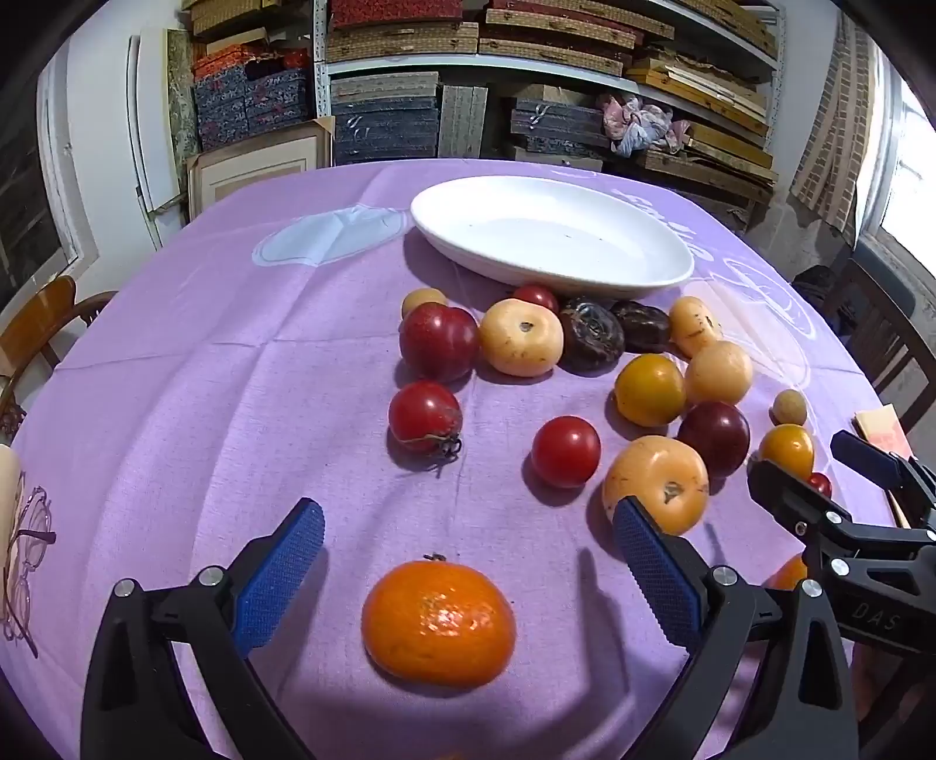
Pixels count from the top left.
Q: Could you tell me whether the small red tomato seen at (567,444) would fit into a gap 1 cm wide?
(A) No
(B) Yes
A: A
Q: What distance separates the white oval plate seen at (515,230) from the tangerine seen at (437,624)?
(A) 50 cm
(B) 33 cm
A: B
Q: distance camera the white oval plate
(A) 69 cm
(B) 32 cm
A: B
